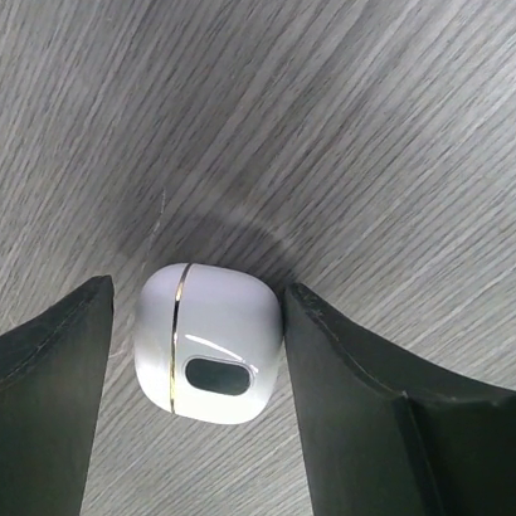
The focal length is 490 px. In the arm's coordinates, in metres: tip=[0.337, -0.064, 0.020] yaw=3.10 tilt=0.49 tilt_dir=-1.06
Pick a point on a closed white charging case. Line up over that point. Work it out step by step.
Closed white charging case: pixel (209, 342)
Where the gripper would land: (195, 294)
Offset right in the picture: about 0.009 m
Offset up in the picture: about -0.005 m
Picture right, in the arm's axes = (cos(yaw), sin(yaw)) = (cos(3.10), sin(3.10)) = (-0.999, 0.042)
Picture up, in the arm's axes = (-sin(yaw), cos(yaw)) = (-0.042, -0.999)
Move = offset right * picture right + offset up * picture up = 0.009 * (-0.999, 0.042) + (-0.005) * (-0.042, -0.999) = (-0.009, 0.005) m
Goal = tip + move = (0.337, -0.064) + (-0.009, 0.005) = (0.328, -0.059) m
Distance to move = sqrt((-0.009)^2 + 0.005^2) = 0.010 m
Already lined up (within 0.02 m)? 0.010 < 0.02, so yes
